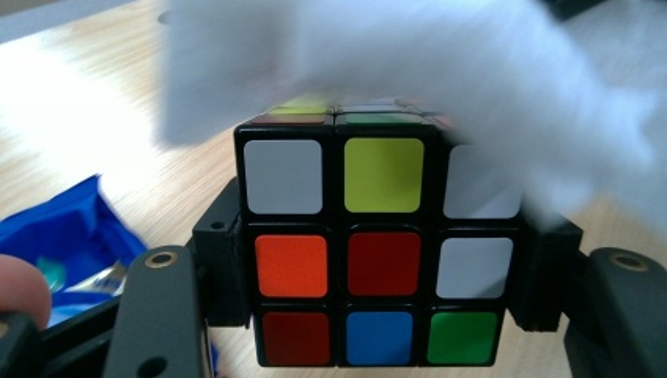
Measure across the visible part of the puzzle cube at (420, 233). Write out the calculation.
Actual span ≈ 6.4 cm
Edges: (242, 239), (531, 230)
Apparent span = √((531 - 242)² + (239 - 230)²) = 289 px
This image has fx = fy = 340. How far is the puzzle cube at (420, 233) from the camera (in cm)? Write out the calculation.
Distance = focal length · actual span / apparent span = 340 · 6.4 / 289 = 7.5 cm
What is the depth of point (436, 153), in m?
0.070
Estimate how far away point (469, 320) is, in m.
0.079
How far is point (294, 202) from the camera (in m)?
0.074
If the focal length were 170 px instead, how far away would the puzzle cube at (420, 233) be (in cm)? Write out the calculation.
Distance = focal length · actual span / apparent span = 170 · 6.4 / 289 = 3.8 cm
